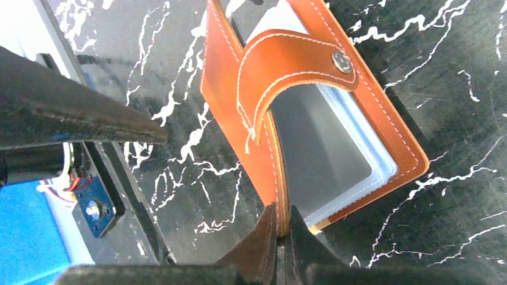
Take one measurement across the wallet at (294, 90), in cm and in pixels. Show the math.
Actual size ≈ 10.6 cm
Endpoints: (258, 24), (359, 208)
Size in pixels = √((359 - 258)² + (208 - 24)²) = 210 px
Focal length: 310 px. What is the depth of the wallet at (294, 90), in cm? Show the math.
Distance from the camera = focal length · actual size / size in pixels = 310 · 10.6 / 210 = 15.6 cm
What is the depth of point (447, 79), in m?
0.117
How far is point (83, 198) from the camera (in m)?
0.324
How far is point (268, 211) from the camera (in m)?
0.132
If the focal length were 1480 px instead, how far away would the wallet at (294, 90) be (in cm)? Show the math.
Distance from the camera = focal length · actual size / size in pixels = 1480 · 10.6 / 210 = 74.7 cm
